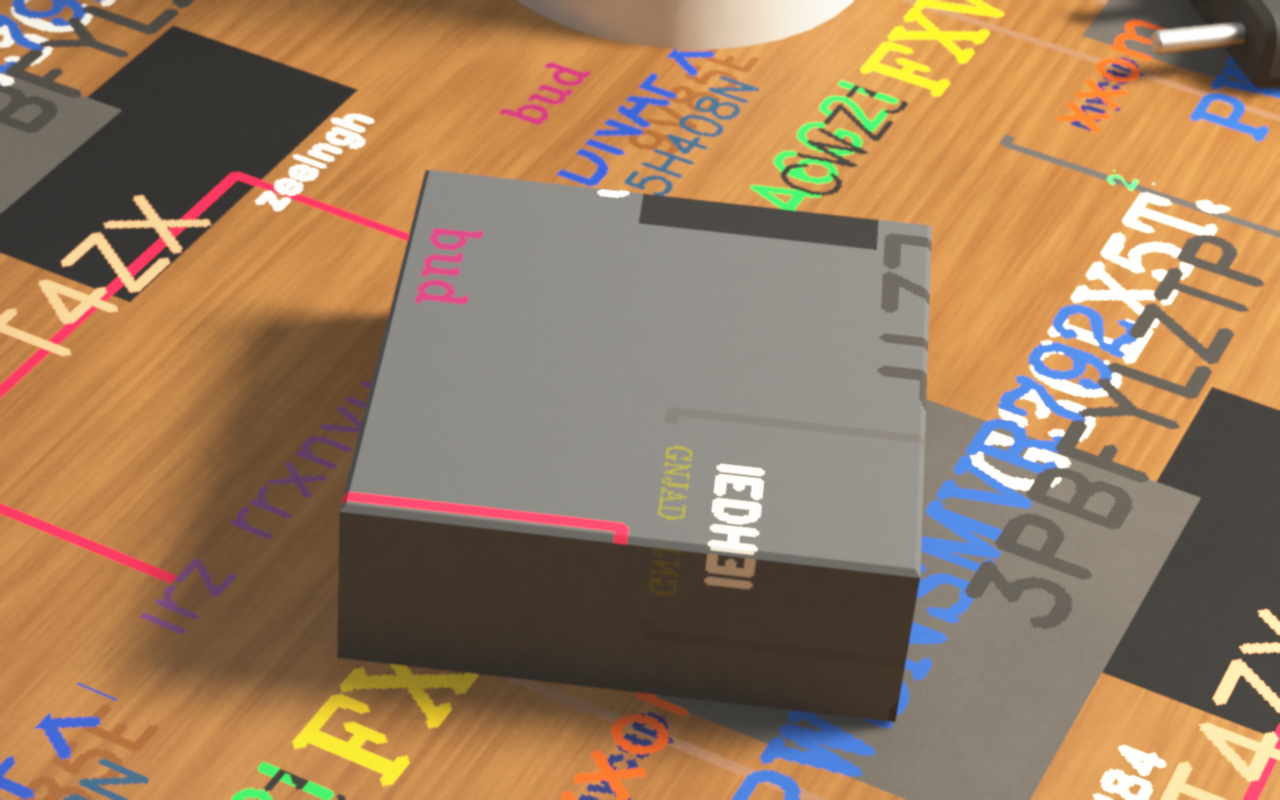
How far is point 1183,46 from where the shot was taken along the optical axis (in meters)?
0.568

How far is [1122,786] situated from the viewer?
436mm

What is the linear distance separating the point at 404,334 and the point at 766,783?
0.083m

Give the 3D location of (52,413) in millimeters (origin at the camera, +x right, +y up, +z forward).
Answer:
(-89, -2, 481)

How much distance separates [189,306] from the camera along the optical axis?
1.651ft

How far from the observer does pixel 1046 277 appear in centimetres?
52.5

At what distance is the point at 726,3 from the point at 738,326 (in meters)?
0.120

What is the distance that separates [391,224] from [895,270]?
0.093 metres

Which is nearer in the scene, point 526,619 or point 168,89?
point 526,619

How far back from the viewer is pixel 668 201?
48.5 centimetres

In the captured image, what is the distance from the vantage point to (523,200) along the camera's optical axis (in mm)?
482

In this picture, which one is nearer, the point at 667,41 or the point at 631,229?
the point at 631,229

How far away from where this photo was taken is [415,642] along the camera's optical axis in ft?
1.443

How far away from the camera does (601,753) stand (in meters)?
0.434

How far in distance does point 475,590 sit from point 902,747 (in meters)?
0.063

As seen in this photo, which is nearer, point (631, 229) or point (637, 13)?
point (631, 229)

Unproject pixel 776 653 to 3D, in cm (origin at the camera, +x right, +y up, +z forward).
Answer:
(1.9, -3.5, 43.5)

